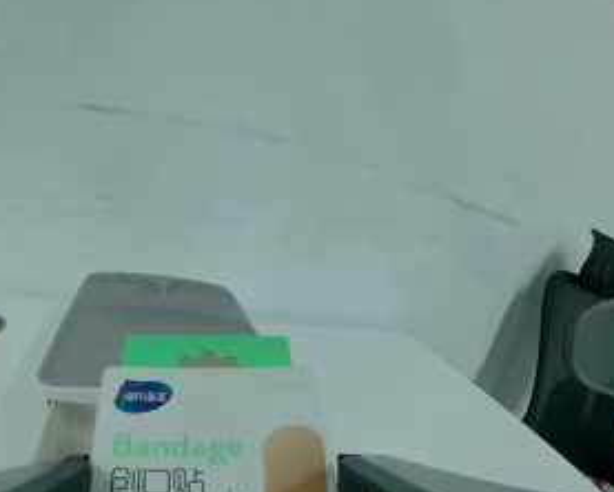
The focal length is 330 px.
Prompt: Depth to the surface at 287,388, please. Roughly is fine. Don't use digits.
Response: Nine centimetres.

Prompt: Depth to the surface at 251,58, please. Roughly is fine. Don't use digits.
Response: Forty-nine centimetres.

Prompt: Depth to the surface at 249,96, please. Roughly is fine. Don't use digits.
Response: Fifty-one centimetres.

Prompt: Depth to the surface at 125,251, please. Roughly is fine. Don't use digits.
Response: Forty-seven centimetres.

